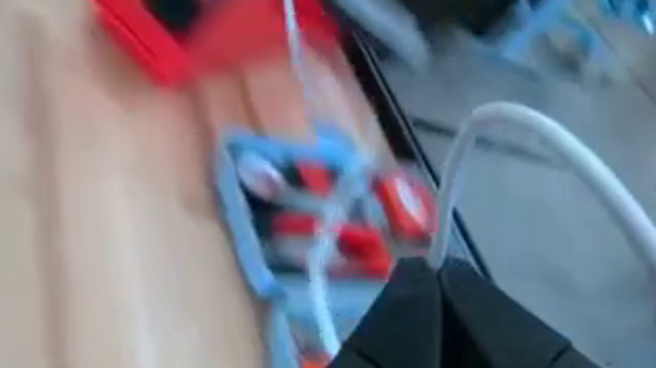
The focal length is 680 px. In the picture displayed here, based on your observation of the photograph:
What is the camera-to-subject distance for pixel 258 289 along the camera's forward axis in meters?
0.392

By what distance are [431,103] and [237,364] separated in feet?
7.734

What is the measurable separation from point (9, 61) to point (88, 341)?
187mm

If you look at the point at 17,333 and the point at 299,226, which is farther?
the point at 299,226

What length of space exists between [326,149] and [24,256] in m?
0.228

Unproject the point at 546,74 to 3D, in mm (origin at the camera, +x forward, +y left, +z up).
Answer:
(3720, -1219, 613)

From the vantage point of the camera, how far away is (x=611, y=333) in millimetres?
2327

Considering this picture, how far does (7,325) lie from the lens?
313 mm

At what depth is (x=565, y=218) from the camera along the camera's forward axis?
8.894 feet

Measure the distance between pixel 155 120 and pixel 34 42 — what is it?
87 mm

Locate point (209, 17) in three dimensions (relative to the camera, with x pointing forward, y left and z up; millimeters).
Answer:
(429, 73, 104)

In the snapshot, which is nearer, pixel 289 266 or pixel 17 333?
pixel 17 333

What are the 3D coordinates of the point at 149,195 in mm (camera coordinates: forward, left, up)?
(410, 105, -7)

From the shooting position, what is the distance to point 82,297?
343 mm

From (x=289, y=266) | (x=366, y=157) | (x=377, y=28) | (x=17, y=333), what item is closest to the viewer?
(x=377, y=28)

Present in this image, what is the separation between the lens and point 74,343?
0.324 metres

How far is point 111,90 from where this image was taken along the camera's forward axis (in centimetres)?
45.1

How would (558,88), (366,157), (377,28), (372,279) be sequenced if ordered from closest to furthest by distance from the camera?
(377,28), (372,279), (366,157), (558,88)

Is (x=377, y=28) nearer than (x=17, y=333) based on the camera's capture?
Yes

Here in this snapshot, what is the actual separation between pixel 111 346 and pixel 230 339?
6.6 centimetres

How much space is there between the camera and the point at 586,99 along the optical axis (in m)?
3.882

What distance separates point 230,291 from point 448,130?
2259mm

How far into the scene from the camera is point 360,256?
45.5 cm
